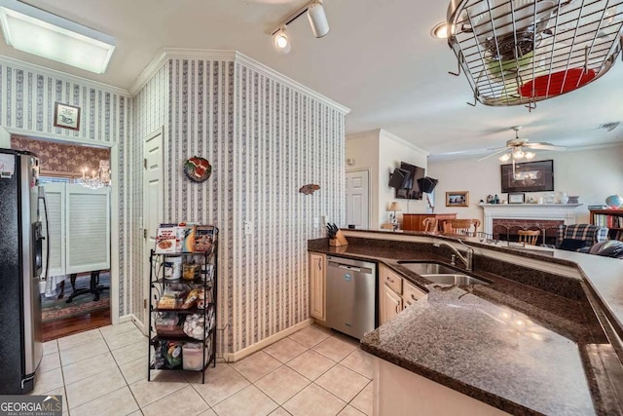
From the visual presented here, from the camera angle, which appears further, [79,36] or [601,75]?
[79,36]

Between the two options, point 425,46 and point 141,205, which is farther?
point 141,205

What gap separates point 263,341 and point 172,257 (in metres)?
1.16

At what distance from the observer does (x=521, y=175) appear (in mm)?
6281

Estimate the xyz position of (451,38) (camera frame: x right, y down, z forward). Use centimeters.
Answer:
(42, -51, 76)

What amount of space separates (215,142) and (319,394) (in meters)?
2.16

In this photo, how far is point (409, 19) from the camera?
5.94ft

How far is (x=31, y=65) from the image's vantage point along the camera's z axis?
7.73ft

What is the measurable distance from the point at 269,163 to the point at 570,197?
278 inches

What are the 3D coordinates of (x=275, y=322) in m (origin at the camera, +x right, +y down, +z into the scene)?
(-0.36, 1.16, 2.55)

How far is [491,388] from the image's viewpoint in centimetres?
64

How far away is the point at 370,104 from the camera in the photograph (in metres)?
3.32

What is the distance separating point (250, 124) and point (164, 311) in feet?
5.64

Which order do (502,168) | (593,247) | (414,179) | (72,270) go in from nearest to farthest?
1. (593,247)
2. (72,270)
3. (414,179)
4. (502,168)

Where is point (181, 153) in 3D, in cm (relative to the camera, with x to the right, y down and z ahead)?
(-113, -47, 220)

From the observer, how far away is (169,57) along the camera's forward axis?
86.8 inches

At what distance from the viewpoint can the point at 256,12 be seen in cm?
175

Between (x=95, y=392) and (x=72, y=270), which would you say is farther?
(x=72, y=270)

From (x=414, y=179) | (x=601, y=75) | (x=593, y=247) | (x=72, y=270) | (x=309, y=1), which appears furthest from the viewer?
(x=414, y=179)

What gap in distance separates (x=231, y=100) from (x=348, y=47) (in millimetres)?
1108

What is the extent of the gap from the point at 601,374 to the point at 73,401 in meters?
2.78

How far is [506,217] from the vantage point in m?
6.44

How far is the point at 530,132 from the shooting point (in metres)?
4.64
